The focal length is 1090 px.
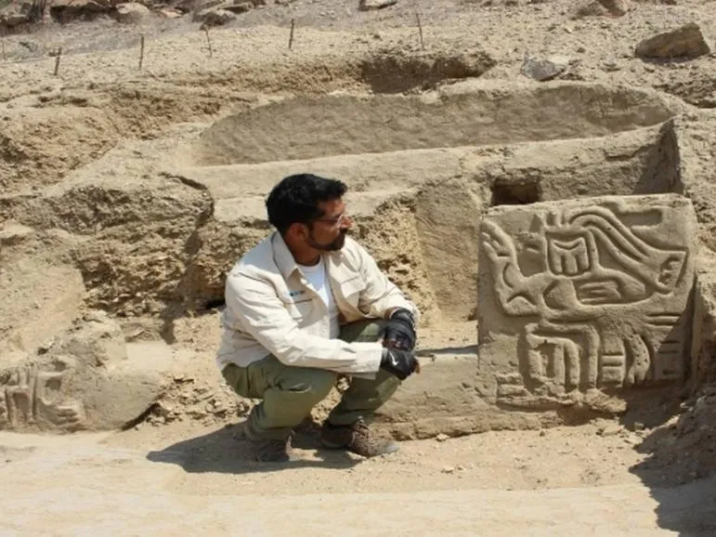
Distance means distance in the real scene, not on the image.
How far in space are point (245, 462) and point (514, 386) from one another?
1242 mm

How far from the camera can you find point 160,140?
8.74 meters

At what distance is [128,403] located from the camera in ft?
18.5

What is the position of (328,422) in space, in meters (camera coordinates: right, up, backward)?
(-0.13, -0.66, -4.70)

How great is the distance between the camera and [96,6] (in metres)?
20.1

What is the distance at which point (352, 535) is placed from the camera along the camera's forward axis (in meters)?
3.38

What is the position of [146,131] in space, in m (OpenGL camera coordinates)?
(-1.89, 1.22, -9.70)

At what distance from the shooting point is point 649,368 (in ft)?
15.6

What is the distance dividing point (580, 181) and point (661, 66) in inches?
125

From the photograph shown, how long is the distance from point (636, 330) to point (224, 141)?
4.63 m

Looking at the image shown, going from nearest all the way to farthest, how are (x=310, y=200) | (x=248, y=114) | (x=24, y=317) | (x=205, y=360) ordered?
(x=310, y=200), (x=205, y=360), (x=24, y=317), (x=248, y=114)

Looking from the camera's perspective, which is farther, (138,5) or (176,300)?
(138,5)

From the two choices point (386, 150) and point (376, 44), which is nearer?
point (386, 150)

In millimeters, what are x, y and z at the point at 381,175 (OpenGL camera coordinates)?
(155, 622, -7251)

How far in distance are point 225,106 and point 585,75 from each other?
3234 millimetres

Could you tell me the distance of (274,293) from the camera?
170 inches

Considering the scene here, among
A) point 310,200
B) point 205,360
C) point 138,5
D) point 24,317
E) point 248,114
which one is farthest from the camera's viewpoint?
point 138,5

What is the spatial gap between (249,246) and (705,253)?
2.92 metres

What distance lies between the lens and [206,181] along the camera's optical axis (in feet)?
24.7

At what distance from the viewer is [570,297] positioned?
15.8 feet

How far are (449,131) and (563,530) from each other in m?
5.31

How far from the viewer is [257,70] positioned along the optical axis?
10453 millimetres

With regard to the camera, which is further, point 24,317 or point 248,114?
point 248,114
